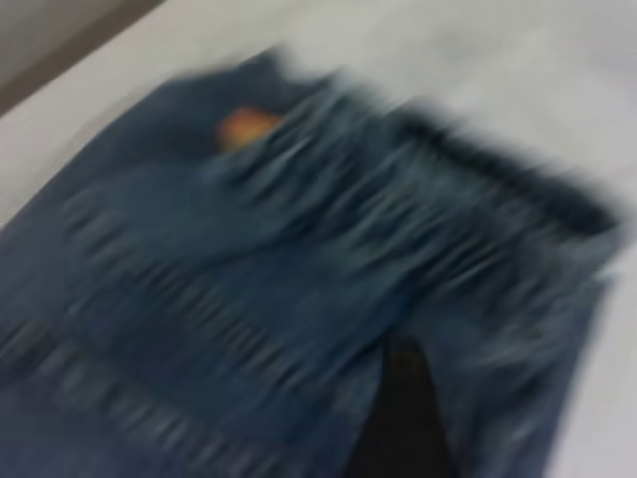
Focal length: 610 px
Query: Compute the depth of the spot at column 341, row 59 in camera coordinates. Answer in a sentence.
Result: By my estimate, the spot at column 341, row 59 is 36.9 centimeters from the camera.
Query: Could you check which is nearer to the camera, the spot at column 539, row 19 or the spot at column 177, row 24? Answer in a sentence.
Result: In the depth comparison of the spot at column 539, row 19 and the spot at column 177, row 24, the closer one is the spot at column 177, row 24.
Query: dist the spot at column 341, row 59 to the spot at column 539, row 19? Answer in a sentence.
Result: The spot at column 341, row 59 and the spot at column 539, row 19 are 14.7 centimeters apart.
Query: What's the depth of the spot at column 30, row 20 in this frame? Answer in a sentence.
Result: The spot at column 30, row 20 lies at roughly 36.6 centimeters from the camera.
